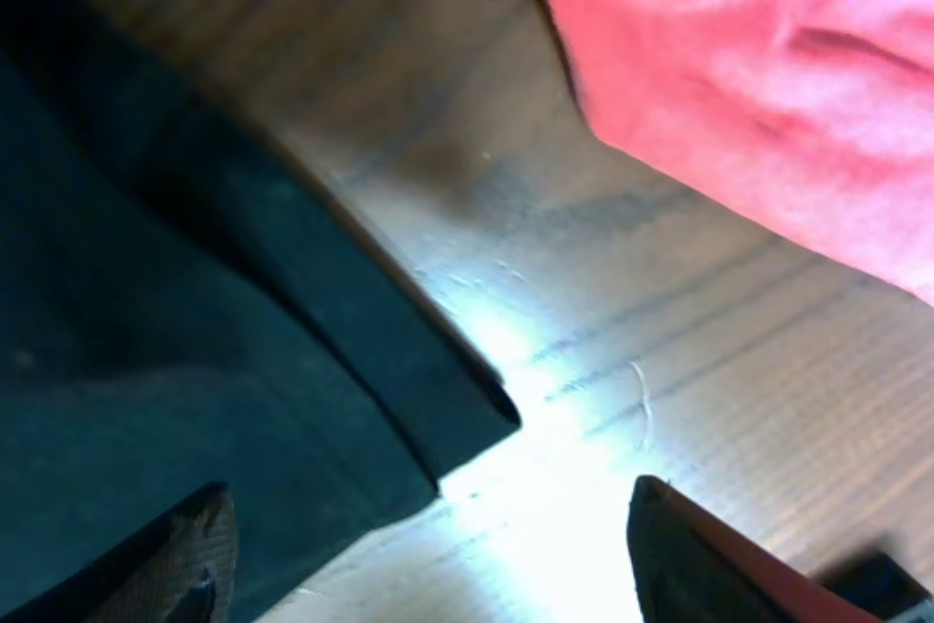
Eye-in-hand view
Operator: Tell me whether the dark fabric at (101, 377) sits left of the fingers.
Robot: Yes
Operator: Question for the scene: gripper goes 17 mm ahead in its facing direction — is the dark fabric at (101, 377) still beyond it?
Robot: Yes
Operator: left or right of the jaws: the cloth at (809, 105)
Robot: Right
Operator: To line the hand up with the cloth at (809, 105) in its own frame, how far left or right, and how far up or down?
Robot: 80 mm to the right, 62 mm up
